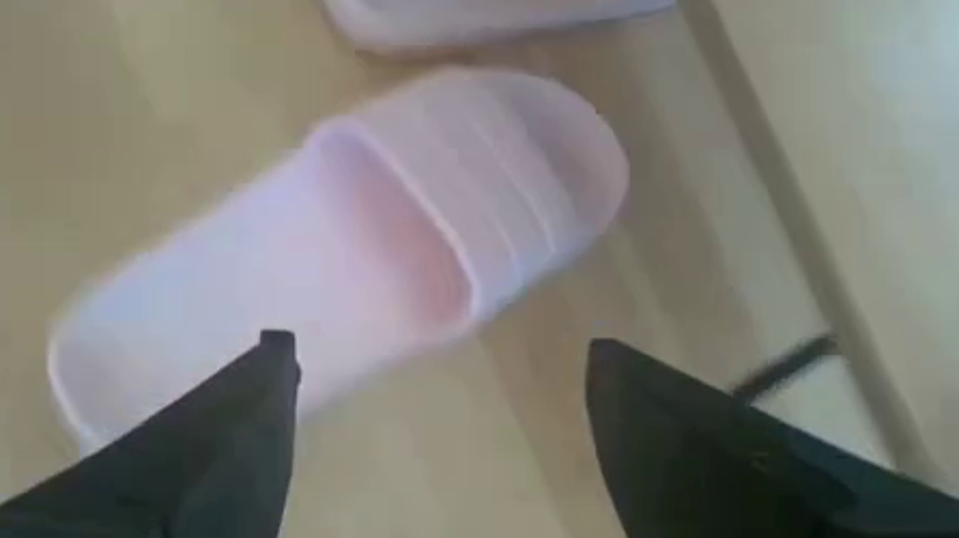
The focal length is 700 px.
What side-to-side motion aligns the claw with the pink slide at <345, 250>? A rough figure will do.
Answer: left: 3cm
The pink slide at <345, 250> — how far ahead of the fingertips along the approach axis? A rough figure will do.
Answer: around 17cm
